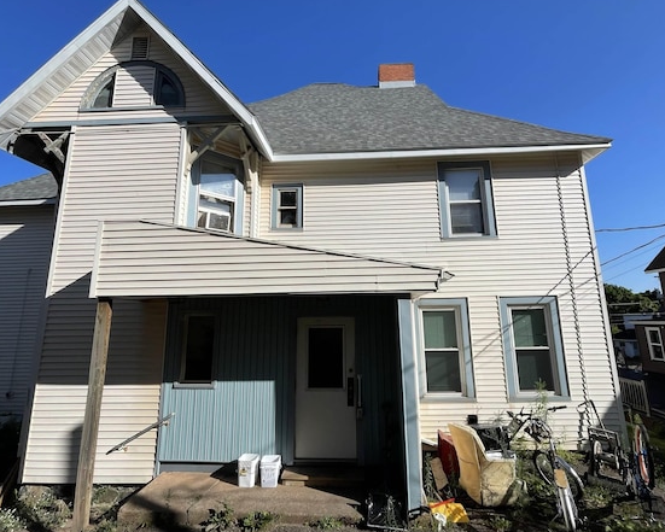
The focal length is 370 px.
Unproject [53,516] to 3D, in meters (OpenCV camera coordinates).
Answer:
(-3.83, 3.43, 4.94)

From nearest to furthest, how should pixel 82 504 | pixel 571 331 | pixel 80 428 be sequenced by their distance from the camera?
pixel 82 504 → pixel 80 428 → pixel 571 331

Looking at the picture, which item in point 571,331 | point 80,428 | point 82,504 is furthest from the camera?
point 571,331

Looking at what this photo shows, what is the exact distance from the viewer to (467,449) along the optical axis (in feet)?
16.7

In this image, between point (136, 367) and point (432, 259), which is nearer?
point (136, 367)

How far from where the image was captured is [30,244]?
32.2 feet

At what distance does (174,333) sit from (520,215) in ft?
22.6

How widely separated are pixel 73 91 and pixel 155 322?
460 cm

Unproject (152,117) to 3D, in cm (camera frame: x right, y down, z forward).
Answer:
(-321, -265, 631)

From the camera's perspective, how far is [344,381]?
611 centimetres

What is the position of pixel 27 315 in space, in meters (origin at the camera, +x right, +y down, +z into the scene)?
(-8.23, 1.32, 9.53)

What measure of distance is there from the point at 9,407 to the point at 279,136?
972 cm

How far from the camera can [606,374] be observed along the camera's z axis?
6875 millimetres

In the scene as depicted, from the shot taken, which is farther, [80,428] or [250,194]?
[250,194]

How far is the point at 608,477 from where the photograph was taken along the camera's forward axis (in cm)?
588

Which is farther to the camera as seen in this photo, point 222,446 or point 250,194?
point 250,194

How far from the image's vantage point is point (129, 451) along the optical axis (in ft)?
18.2

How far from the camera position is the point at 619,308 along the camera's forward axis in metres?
37.6

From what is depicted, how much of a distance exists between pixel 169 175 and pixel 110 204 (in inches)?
44.1

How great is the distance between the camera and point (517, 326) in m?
7.14

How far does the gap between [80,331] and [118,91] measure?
4334mm

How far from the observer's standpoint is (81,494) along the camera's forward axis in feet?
14.1

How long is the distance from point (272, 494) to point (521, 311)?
5433mm
